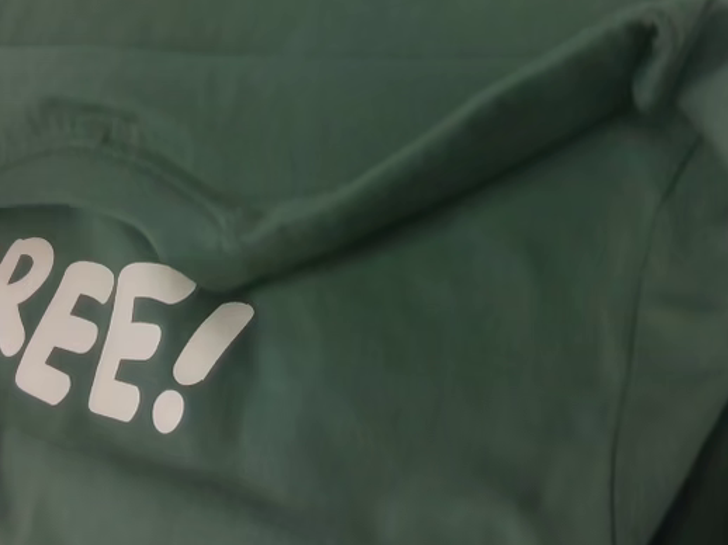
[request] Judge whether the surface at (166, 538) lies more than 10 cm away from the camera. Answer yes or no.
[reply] Yes
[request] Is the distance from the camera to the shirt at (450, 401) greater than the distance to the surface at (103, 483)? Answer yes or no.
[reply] No
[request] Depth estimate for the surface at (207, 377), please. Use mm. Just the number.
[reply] 276
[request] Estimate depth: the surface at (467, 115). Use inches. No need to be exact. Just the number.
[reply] 10
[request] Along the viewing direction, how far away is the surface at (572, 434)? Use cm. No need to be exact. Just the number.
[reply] 22
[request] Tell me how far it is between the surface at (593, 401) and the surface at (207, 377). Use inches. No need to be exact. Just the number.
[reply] 5
